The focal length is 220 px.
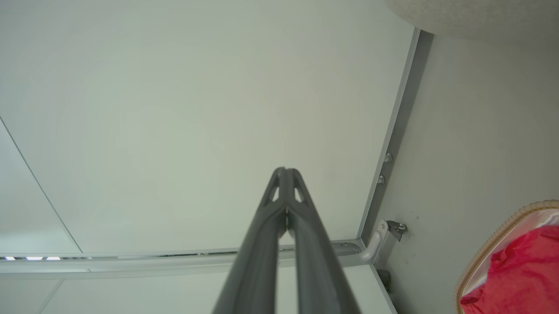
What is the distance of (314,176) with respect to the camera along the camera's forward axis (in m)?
0.78

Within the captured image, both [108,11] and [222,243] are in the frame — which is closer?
[108,11]

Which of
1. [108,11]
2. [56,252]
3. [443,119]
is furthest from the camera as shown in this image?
[56,252]

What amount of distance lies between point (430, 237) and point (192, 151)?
30.52 inches

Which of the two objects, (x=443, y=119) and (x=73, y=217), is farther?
(x=73, y=217)

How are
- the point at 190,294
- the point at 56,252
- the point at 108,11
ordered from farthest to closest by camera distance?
1. the point at 56,252
2. the point at 190,294
3. the point at 108,11

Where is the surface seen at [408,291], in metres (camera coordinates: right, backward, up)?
(0.450, -0.722, -0.468)

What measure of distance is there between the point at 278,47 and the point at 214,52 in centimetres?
17.0

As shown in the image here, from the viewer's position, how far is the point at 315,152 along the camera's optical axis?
2.397 ft

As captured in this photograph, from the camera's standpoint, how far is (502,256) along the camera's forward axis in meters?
0.30

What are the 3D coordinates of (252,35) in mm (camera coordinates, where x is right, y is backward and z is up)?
(-68, -552, 315)

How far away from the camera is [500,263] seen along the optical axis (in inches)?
12.00

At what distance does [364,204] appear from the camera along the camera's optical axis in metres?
0.86

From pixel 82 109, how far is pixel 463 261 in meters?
1.10

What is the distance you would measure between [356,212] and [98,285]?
981mm

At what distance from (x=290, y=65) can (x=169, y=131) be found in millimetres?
406

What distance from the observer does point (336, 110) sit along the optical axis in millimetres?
665

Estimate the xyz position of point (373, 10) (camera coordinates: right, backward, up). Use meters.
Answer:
(0.244, -0.542, 0.380)

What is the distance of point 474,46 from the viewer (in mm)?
477

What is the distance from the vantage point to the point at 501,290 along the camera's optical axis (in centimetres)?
28.6

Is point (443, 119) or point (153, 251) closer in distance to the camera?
point (443, 119)

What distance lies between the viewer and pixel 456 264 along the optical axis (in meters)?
0.54

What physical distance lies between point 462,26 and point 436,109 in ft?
1.45
